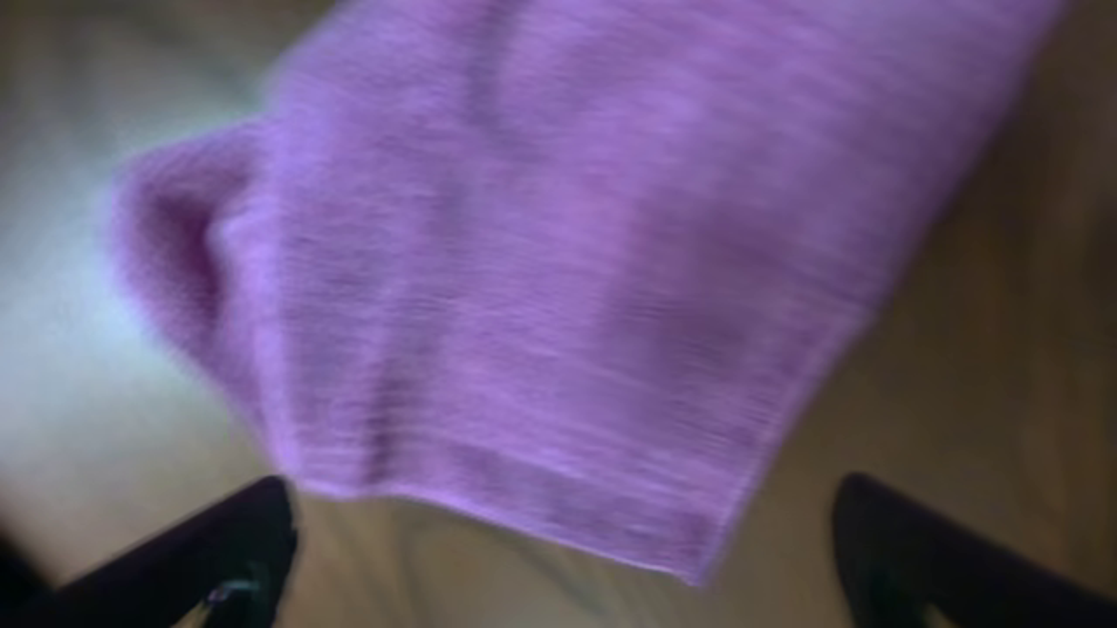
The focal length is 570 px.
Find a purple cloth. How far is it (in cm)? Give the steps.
Position in the image: (576, 304)
Edges: (131, 291), (887, 291)
Size in pixels = 887 - 131 = 756 px
Physical size ≈ 26.6 cm
Distance = focal length × physical size / size in pixels = 570 × 26.6 / 756 = 20.1 cm
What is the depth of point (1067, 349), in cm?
21.0
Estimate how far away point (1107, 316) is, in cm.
20.6
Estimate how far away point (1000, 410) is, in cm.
21.7
